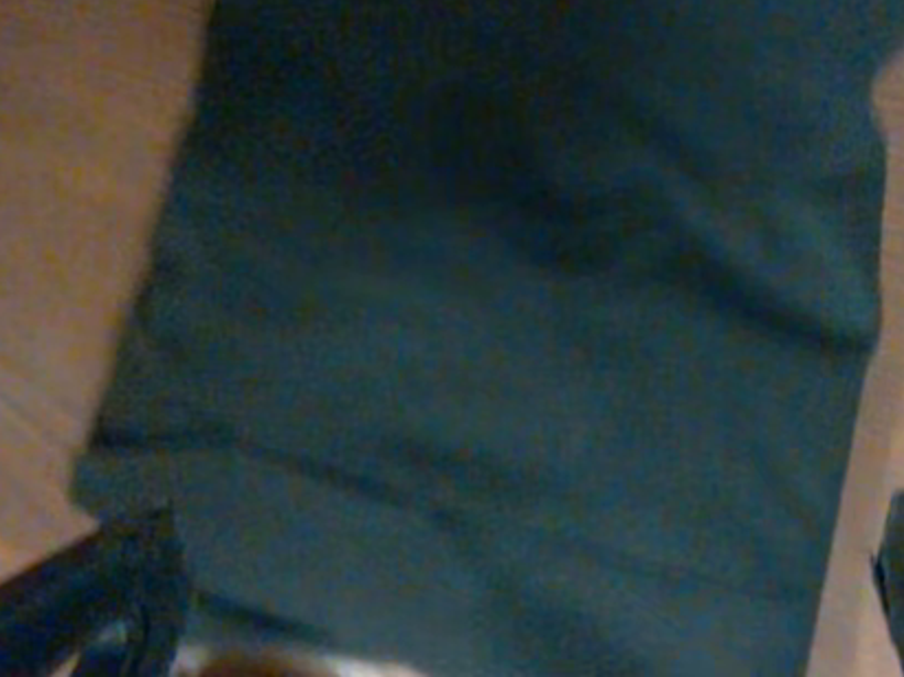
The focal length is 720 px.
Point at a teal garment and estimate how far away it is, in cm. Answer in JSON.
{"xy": [498, 346], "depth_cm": 18.0}
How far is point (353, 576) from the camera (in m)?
0.187
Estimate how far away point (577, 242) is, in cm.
17.8
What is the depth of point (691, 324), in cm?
17.6
